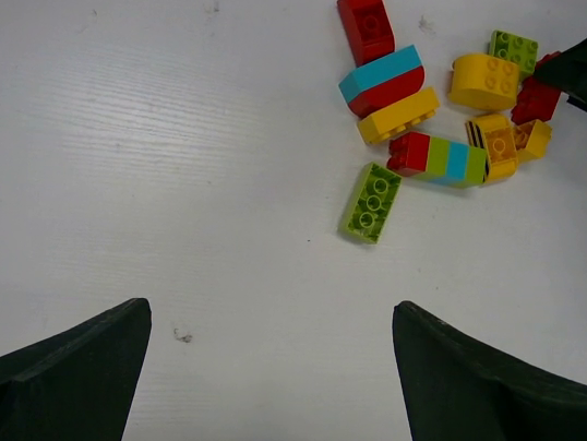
Looking down the gripper's axis, how far ahead of the tips is the green brick at 376,188? Measure in cm.
Still 20.3 cm.
Tell the distance of the fingers tips to the yellow brick at 415,108. Measure in cm.
I estimate 27.7 cm.
Where is the green brick at 376,188 left-right relative to the gripper fingers, and how far? Measure in cm.
Maybe 8.6 cm to the right.
